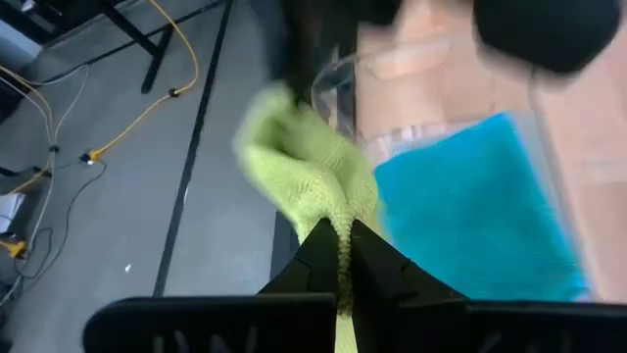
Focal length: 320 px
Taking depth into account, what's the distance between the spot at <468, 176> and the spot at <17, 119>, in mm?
A straight line from the spot at <468, 176> to the spot at <17, 119> would be 4546 mm long.
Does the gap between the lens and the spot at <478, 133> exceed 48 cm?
No
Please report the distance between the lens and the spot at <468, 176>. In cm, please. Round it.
The distance between the lens and the spot at <468, 176> is 27 cm.
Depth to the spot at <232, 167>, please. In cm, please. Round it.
In this image, the depth of the spot at <232, 167> is roughly 172 cm.
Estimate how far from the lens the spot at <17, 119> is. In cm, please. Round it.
The estimated depth of the spot at <17, 119> from the camera is 333 cm.
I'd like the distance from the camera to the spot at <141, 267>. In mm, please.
In this image, the depth of the spot at <141, 267> is roughly 1698 mm.
